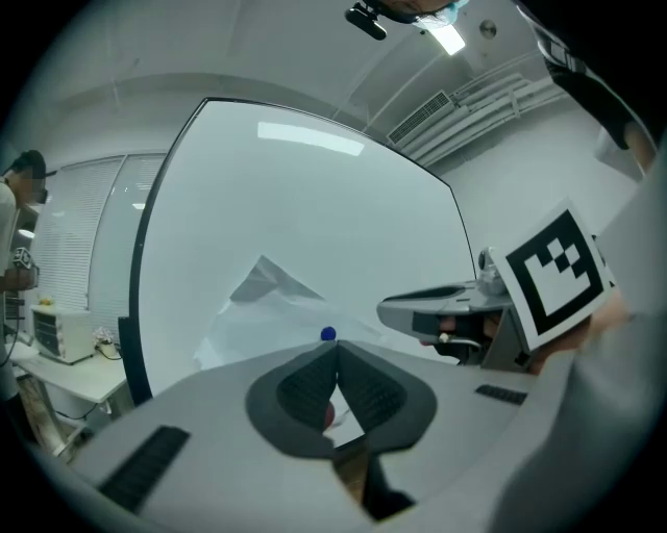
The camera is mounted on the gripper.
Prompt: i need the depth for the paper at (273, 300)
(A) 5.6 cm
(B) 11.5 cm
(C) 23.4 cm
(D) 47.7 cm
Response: (C) 23.4 cm

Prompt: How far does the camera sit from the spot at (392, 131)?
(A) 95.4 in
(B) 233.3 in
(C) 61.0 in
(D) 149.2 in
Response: (C) 61.0 in

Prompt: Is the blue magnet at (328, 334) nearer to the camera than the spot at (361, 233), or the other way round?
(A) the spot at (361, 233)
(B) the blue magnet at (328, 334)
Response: (B) the blue magnet at (328, 334)

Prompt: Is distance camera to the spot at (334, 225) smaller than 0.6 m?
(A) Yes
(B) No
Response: (A) Yes

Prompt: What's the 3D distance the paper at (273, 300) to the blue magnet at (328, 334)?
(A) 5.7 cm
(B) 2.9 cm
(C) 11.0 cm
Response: (C) 11.0 cm

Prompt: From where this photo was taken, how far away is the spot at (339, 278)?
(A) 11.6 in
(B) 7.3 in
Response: (A) 11.6 in

